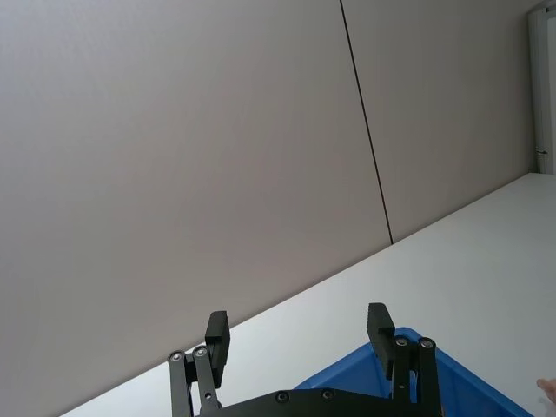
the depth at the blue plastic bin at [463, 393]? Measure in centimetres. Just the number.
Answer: 30.0
